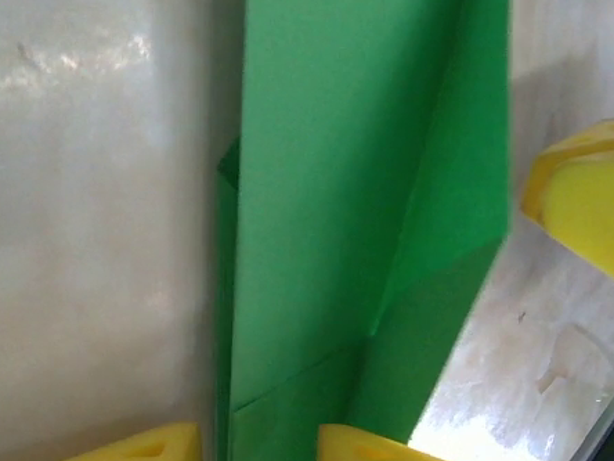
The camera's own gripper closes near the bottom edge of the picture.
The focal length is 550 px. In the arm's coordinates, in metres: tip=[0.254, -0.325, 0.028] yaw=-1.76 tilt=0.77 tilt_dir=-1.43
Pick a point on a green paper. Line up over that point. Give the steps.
Green paper: at (356, 162)
Going straight down, the gripper lands at: (218, 423)
Gap right in the image ~ 0.033 m
Gap up in the image ~ 0.047 m
Image right, in the arm's axes = (cos(yaw), sin(yaw)) = (cos(-1.76), sin(-1.76)) = (-0.188, -0.982)
Image up, in the arm's axes = (-sin(yaw), cos(yaw)) = (0.982, -0.188)
Move = gap right * image right + gap up * image up = 0.033 * (-0.188, -0.982) + 0.047 * (0.982, -0.188) = (0.040, -0.041) m
Goal = tip + move = (0.254, -0.325) + (0.040, -0.041) = (0.294, -0.366) m
Length of the move = sqrt(0.040**2 + (-0.041)**2) = 0.057 m
Lined up before moving (within 0.02 m)? 0.057 >= 0.02, so no
